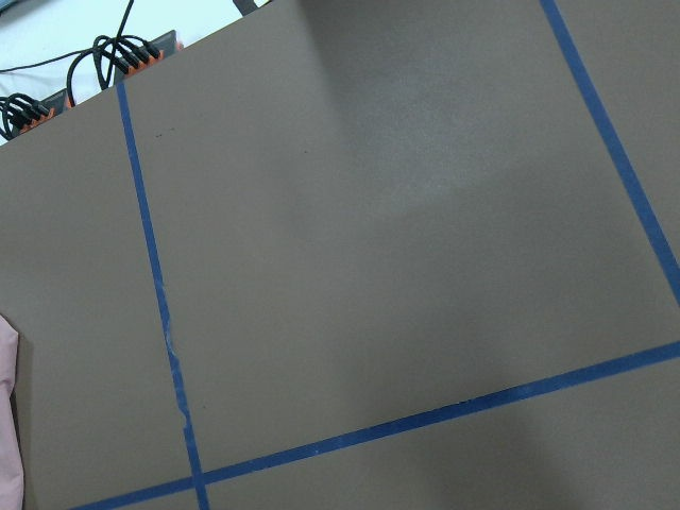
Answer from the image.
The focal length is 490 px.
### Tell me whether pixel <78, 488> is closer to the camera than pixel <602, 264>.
No.

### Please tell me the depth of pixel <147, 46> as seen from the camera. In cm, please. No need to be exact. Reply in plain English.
Depth: 58 cm.

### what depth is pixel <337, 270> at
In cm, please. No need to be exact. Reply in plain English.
I'd estimate 41 cm.

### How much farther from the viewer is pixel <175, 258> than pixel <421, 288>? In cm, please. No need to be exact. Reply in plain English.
It's 7 cm farther away.

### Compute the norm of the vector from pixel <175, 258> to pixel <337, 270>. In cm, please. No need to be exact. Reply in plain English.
Looks like 16 cm.

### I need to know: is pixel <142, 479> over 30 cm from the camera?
Yes.

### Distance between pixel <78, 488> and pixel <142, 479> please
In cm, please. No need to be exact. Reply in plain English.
Around 7 cm, point to point.

